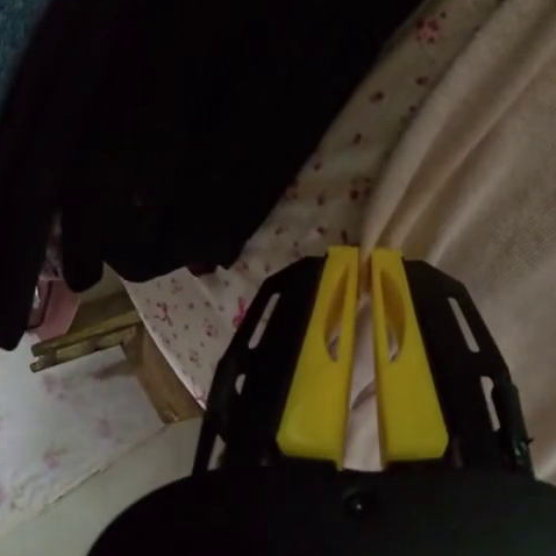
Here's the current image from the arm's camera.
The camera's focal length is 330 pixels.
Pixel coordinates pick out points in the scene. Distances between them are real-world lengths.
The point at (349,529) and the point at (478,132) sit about 6 inches from each other.
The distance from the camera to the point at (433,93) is 5 inches.
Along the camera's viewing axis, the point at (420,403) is 3 inches out.
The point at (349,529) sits 2 inches from the camera.
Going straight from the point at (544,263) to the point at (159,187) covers 8 inches.
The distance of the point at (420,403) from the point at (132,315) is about 51 inches.
